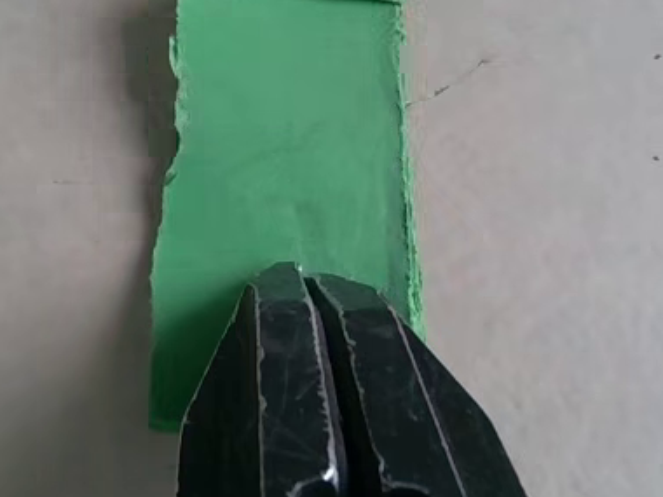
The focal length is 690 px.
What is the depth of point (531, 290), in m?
0.109
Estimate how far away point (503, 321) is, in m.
0.107
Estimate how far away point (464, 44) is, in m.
0.125
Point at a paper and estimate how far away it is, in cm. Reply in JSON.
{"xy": [292, 170], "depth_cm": 11.2}
